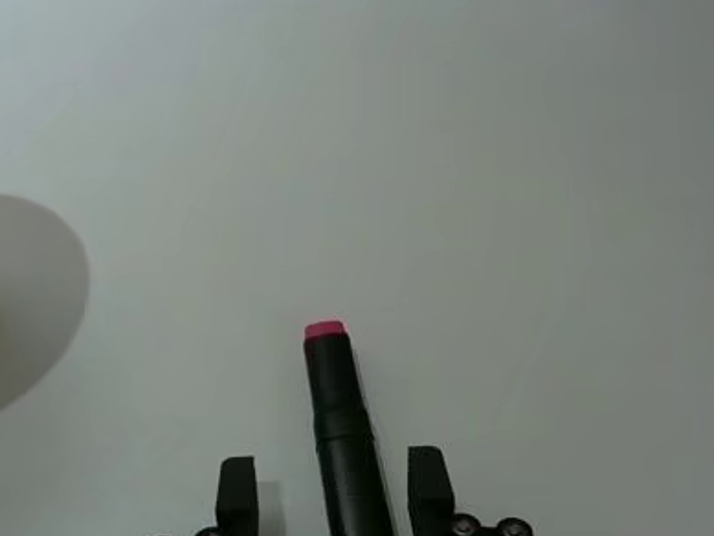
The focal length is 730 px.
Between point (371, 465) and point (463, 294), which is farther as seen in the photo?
point (463, 294)

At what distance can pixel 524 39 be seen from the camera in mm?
347

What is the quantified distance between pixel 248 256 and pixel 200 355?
45 millimetres

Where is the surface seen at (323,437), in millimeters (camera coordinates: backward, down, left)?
(-217, 51, 10)

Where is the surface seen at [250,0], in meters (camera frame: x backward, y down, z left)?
(-0.352, -0.131, 0.053)

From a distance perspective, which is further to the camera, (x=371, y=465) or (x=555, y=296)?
(x=555, y=296)

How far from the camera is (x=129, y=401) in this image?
24.2cm

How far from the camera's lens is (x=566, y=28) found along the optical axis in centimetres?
35.2

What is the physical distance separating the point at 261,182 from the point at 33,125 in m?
0.104

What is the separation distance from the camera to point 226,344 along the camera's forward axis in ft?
0.839

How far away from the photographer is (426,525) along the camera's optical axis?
15.6 cm

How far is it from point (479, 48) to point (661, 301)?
0.473 feet

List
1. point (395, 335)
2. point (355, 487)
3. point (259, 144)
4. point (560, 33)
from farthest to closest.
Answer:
1. point (560, 33)
2. point (259, 144)
3. point (395, 335)
4. point (355, 487)

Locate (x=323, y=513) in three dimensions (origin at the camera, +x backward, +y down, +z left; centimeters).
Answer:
(-22.3, 7.6, 1.0)

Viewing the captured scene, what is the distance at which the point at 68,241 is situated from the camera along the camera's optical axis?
0.904 ft

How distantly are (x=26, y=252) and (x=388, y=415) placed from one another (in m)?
0.151

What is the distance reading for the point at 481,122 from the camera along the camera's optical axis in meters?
0.318

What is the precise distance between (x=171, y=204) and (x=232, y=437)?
0.336 ft

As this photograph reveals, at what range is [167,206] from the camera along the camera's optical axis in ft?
0.942

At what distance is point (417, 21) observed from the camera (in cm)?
34.9

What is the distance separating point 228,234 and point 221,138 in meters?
0.050

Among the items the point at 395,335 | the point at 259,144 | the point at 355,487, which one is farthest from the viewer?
the point at 259,144

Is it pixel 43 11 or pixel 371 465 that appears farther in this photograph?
pixel 43 11
